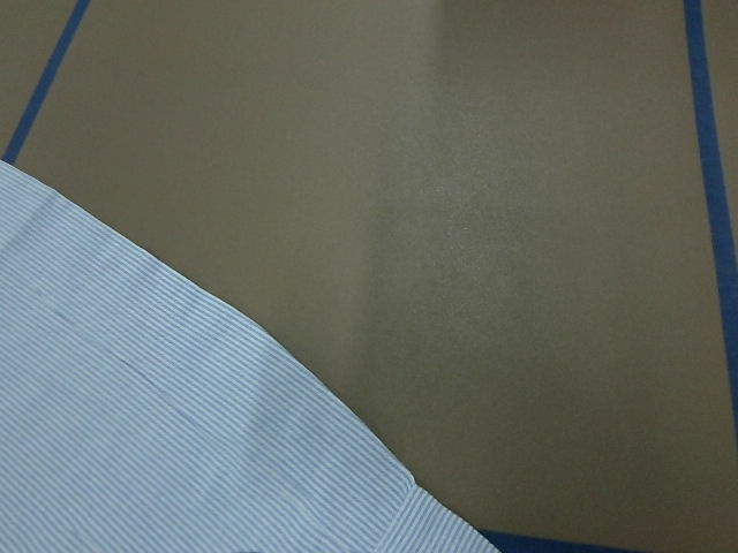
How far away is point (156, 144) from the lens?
1.036ft

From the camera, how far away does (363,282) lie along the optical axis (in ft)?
0.880

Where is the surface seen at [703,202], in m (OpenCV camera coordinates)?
(0.168, -0.037, 0.268)

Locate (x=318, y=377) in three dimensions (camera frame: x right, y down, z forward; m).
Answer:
(-0.024, 0.049, 0.252)

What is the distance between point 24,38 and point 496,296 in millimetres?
360

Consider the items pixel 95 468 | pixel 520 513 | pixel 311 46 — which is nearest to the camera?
pixel 520 513

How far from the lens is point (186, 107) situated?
32.5cm

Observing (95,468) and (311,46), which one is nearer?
(95,468)

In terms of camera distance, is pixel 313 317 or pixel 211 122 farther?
pixel 211 122

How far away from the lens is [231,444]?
0.242m

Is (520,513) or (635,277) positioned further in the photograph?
(635,277)

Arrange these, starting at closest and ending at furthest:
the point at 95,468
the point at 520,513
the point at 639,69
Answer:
the point at 520,513
the point at 95,468
the point at 639,69

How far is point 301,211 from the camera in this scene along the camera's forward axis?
0.288m

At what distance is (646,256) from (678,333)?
0.040 meters

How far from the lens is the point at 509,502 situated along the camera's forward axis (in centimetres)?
22.3

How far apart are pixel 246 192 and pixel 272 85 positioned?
0.076m

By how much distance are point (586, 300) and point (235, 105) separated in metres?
0.227

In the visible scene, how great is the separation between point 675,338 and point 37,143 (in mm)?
369

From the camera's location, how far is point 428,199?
283 millimetres

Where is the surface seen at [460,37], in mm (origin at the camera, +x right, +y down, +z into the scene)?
(55, -145, 326)

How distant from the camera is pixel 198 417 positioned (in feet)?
0.815

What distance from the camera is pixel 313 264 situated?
0.275 metres

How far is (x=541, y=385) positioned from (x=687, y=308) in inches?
3.10
